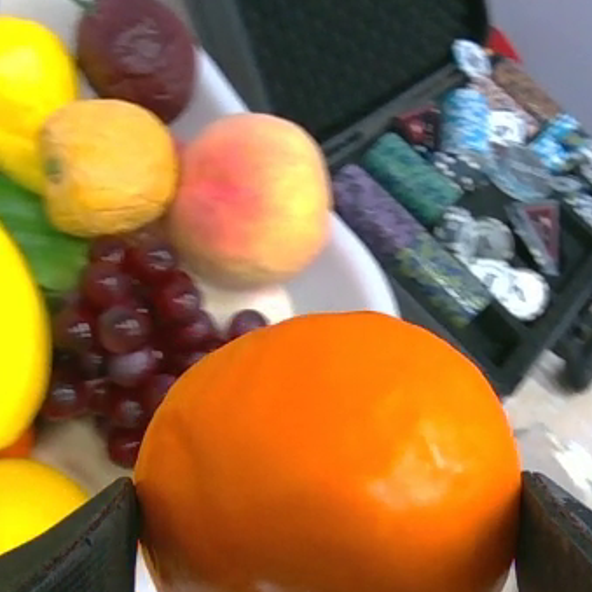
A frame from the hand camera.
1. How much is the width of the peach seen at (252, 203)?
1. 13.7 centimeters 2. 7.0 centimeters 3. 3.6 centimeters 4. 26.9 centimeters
2. 7.0 centimeters
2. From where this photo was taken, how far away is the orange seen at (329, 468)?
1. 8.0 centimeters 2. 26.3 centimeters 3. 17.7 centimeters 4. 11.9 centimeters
4. 11.9 centimeters
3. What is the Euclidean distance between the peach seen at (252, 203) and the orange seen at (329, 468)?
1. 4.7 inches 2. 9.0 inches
2. 9.0 inches
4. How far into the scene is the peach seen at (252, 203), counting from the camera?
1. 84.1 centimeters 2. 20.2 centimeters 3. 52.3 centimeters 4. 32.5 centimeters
4. 32.5 centimeters
